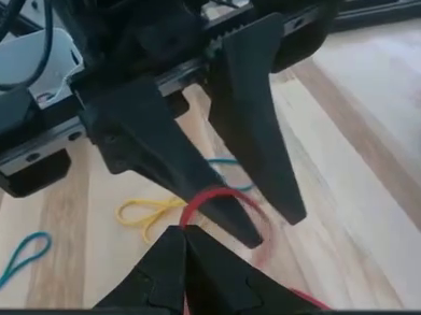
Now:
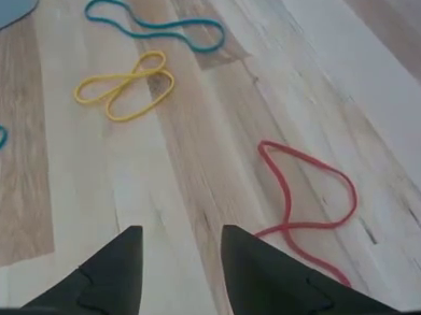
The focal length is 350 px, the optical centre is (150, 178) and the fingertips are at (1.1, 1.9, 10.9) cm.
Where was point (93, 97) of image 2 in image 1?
[132, 219]
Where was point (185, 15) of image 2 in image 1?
[222, 154]
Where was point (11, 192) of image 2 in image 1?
[46, 301]
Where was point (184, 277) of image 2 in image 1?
out of view
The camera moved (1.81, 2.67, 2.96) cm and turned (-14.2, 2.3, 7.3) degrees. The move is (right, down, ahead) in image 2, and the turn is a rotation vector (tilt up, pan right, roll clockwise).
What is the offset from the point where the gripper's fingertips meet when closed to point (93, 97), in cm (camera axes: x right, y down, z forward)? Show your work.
Match in image 1: (132, 219)
Lens distortion: small
Without the rotation = (132, 219) rotated by (14.2, -2.3, -7.3) degrees = (118, 135)
Shift in y = 135 - 97 = 38 px
Pixels from centre = 135 - 178 = -43 px
Depth = (focal length * move down - pixels from centre * move ahead) / shift = (350 * 2.67 - (-43) * 2.96) / 38 = (934.5 - (-127.28)) / 38 = 1061.78 / 38 = 27.9 cm
Right of the camera = (x - centre x) * depth / focal length = (93 - 150) * 27.9 / 350 = -4.5 cm
Down from the camera = (y - centre y) * depth / focal length = (97 - 178) * 27.9 / 350 = -6.5 cm
From the fingertips = (right, down, depth) - fingertips = (-4.5, -6.5, 27.9) - (1.1, 1.9, 10.9) = (-5.6, -8.4, 17.0) cm
Is that point where the fingertips would close? no
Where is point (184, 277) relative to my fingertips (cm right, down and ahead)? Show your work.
Match in image 1: out of view, so can't triangulate
Depth: about 19.8 cm
Right of the camera = (x - centre x) * depth / focal length = (184 - 150) * 19.8 / 350 = 1.9 cm
Down from the camera = (y - centre y) * depth / focal length = (277 - 178) * 19.8 / 350 = 5.6 cm
From the fingertips = (right, down, depth) - fingertips = (1.9, 5.6, 19.8) - (1.1, 1.9, 10.9) = (0.8, 3.7, 8.9) cm
Is that point where the fingertips would close? no
